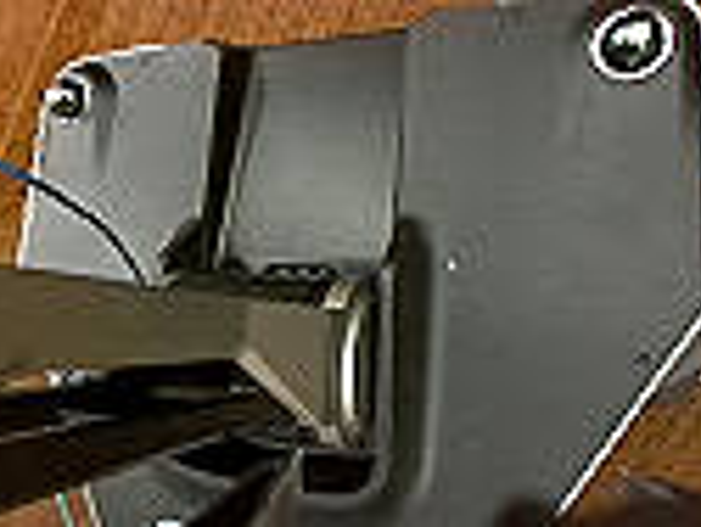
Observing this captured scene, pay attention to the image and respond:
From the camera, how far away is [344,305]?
356 mm

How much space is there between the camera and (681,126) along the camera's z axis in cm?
35.0

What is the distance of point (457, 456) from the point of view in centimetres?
36.4

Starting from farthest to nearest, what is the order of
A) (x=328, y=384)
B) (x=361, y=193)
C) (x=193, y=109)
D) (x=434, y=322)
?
(x=193, y=109) → (x=361, y=193) → (x=434, y=322) → (x=328, y=384)

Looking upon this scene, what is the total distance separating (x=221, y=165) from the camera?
503 millimetres

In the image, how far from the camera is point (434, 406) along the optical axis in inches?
14.63

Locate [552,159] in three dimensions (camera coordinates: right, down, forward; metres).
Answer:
(0.154, -0.079, 0.378)

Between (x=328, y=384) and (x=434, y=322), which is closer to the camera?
(x=328, y=384)

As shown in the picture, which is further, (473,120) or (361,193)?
(361,193)

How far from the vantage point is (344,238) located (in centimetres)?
45.0

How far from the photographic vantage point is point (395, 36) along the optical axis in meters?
0.48

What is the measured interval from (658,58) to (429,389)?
0.29 m

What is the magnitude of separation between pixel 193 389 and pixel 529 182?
0.28m

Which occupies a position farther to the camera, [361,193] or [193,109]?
[193,109]

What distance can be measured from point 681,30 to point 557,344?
0.25m

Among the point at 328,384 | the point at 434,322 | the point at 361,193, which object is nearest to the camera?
the point at 328,384

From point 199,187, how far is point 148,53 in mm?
165

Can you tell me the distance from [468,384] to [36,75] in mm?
960

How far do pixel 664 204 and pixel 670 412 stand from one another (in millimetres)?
357

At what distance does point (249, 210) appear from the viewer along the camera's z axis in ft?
1.65

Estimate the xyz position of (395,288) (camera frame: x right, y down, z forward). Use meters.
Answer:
(0.035, 0.020, 0.391)

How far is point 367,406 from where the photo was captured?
36.5 cm

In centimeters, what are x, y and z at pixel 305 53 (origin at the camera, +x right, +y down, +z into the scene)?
(-4.4, -21.2, 51.2)
